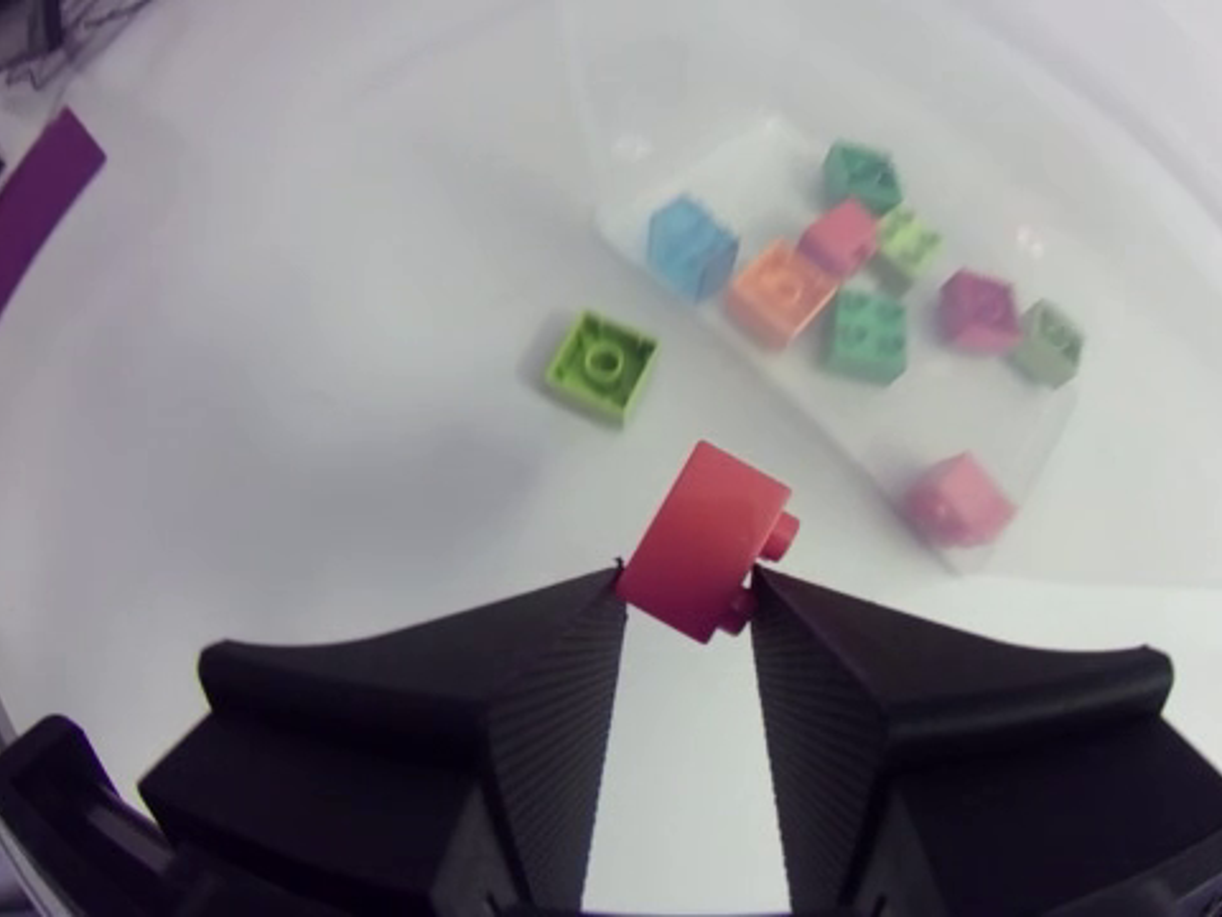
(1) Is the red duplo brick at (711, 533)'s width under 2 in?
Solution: yes
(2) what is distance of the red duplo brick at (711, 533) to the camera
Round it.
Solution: The camera is 10 cm from the red duplo brick at (711, 533).
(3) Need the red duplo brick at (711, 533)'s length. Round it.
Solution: Best guess, 3 cm.
